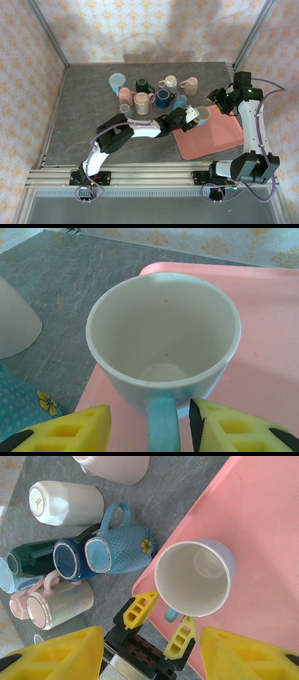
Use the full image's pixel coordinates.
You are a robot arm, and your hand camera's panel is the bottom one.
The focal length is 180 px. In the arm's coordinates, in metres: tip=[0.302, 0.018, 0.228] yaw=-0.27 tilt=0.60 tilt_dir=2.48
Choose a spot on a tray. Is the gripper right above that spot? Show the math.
Tray: at (261, 526)
Spot straight below the gripper: (229, 562)
Offset right in the picture ≈ 0.035 m
Offset up in the picture ≈ 0.052 m
Picture right, in the arm's axes = (cos(yaw), sin(yaw)) = (cos(-0.27), sin(-0.27)) = (0.964, -0.267)
Picture up, in the arm's axes = (-sin(yaw), cos(yaw)) = (0.267, 0.964)
Move = offset right · picture right + offset up · picture up = 0.035 · (0.964, -0.267) + 0.052 · (0.267, 0.964) = (0.048, 0.041) m
Goal = tip + move = (0.302, 0.018) + (0.048, 0.041) = (0.350, 0.059) m
Distance to move = √(0.048² + 0.041²) = 0.063 m
Lined up (within 0.02 m)? 0.063 ≥ 0.02, so no
